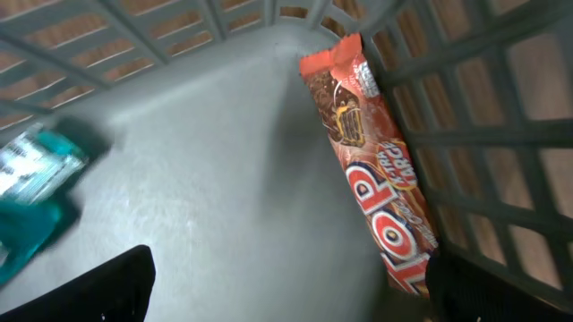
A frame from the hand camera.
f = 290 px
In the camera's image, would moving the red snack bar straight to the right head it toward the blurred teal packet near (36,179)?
no
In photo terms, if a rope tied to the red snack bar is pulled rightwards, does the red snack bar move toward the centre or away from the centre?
away from the centre
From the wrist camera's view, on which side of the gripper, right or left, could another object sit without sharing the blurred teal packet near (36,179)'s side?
right
